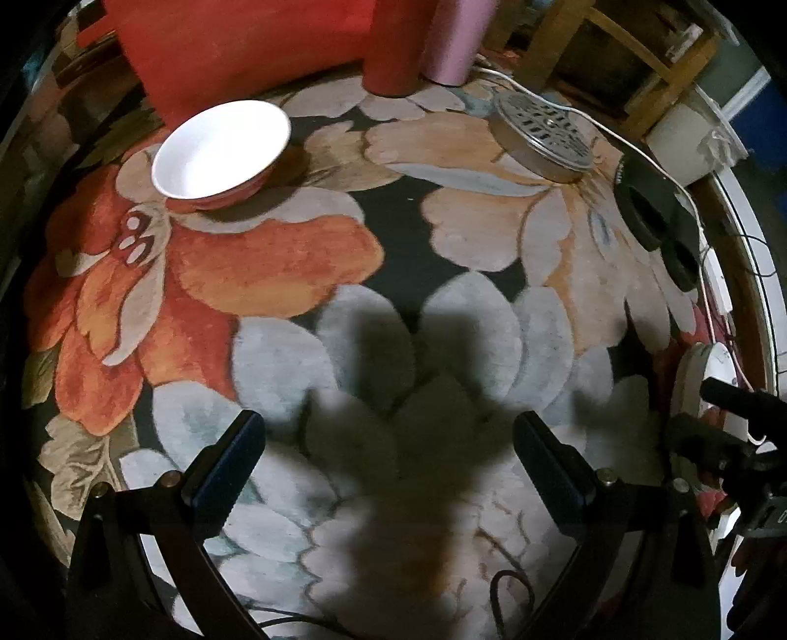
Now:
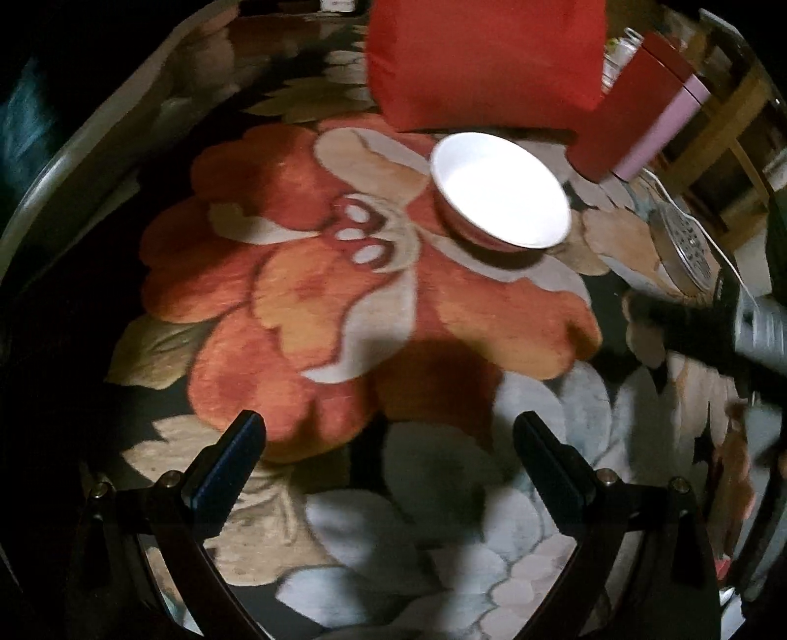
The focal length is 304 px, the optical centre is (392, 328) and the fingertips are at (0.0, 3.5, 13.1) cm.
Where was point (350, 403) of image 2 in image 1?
[128, 377]
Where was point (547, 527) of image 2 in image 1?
[338, 488]
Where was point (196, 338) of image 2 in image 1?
[54, 357]
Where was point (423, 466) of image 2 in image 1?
[185, 422]
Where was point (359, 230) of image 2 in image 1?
[132, 236]
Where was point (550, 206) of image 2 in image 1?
[266, 137]
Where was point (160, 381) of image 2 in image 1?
[43, 395]
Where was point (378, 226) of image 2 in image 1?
[145, 227]
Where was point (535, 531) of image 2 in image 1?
[326, 491]
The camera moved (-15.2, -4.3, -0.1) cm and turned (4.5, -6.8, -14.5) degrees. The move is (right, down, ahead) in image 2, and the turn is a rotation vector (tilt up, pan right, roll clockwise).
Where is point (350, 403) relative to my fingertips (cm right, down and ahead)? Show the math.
Same point in image 1: (128, 377)
Lens distortion: too large to triangulate
Depth by eye ≈ 17.7 cm
Right of the camera = (x - centre x) · depth / focal length = (350 - 392) · 17.7 / 304 = -2.4 cm
Down from the camera = (y - centre y) · depth / focal length = (403 - 328) · 17.7 / 304 = 4.4 cm
Offset = (right, down, depth) - fingertips = (-2.4, 4.4, 17.7) - (0.0, 3.5, 13.1) = (-2.4, 0.9, 4.6) cm
Between the fingers? no
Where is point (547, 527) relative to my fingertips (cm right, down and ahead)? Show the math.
Same point in image 1: (338, 488)
Lens distortion: too large to triangulate
Depth by eye ≈ 16.6 cm
Right of the camera ≈ 11.4 cm
Down from the camera ≈ 14.7 cm
Offset = (right, down, depth) - fingertips = (11.4, 14.7, 16.6) - (0.0, 3.5, 13.1) = (11.4, 11.2, 3.5) cm
Between the fingers? no
